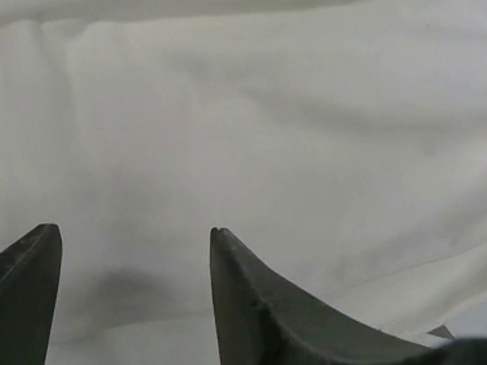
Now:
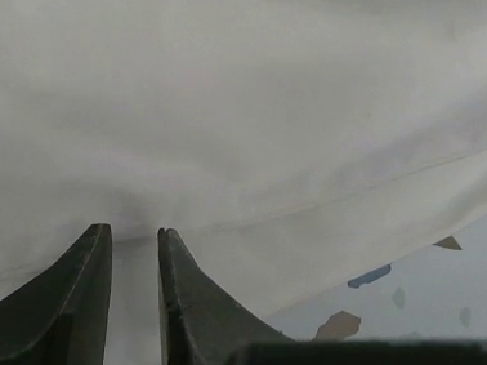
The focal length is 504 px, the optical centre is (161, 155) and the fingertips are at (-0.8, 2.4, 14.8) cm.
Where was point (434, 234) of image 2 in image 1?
[425, 323]
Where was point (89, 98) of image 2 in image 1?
[129, 197]
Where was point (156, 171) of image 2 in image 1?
[180, 258]
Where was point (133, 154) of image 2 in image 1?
[162, 242]
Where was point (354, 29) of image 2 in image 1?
[347, 147]
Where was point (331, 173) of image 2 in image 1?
[334, 264]
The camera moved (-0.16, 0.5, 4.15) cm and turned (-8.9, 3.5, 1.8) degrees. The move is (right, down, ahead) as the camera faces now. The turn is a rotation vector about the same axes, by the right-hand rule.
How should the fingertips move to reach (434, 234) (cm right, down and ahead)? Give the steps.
Match in image 1: (425, 323)
Lens distortion: small
With the camera's turn undone = (425, 323) rotated by (8.9, -3.5, -1.8) degrees = (382, 229)
Parallax in x = 382 - 434 = -52 px
Pixels from centre = 382 - 161 = 221 px
Depth = (focal length * move right - pixels from centre * move ahead) / parallax = (504 * (-0.16) - 221 * 4.15) / (-52) = (-80.64 - 917.15) / (-52) = -997.79 / (-52) = 19.2 cm
Right of the camera = (x - centre x) * depth / focal length = (434 - 161) * 19.2 / 504 = 10.4 cm
Down from the camera = (y - centre y) * depth / focal length = (234 - 155) * 19.2 / 504 = 3.0 cm
Offset = (right, down, depth) - fingertips = (10.4, 3.0, 19.2) - (-0.8, 2.4, 14.8) = (11.2, 0.6, 4.4) cm
Between the fingers? no
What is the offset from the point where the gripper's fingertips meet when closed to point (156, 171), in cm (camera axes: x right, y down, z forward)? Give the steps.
Match in image 1: (180, 258)
Lens distortion: small
With the camera's turn undone = (180, 258) rotated by (8.9, -3.5, -1.8) degrees = (151, 178)
Parallax in y = 178 - 171 = 7 px, too small to triangulate
Depth by eye ≈ 17.0 cm
Right of the camera = (x - centre x) * depth / focal length = (156 - 161) * 17.0 / 504 = -0.2 cm
Down from the camera = (y - centre y) * depth / focal length = (171 - 155) * 17.0 / 504 = 0.5 cm
Offset = (right, down, depth) - fingertips = (-0.2, 0.5, 17.0) - (-0.8, 2.4, 14.8) = (0.6, -1.9, 2.2) cm
Between the fingers? no
